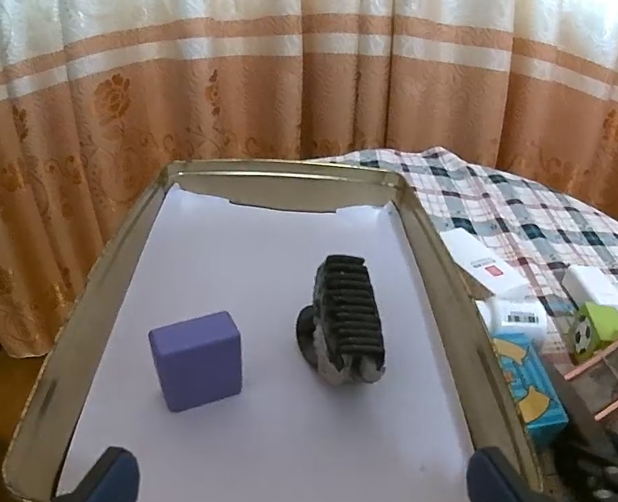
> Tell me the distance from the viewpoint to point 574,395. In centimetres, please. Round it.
Around 18 centimetres.
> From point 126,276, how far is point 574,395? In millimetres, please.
roughly 276 millimetres
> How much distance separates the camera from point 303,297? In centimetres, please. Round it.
Around 26 centimetres.
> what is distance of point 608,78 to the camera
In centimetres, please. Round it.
The depth is 58 centimetres.
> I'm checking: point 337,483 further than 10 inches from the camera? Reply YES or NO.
NO.
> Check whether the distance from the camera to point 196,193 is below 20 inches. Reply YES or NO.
YES.
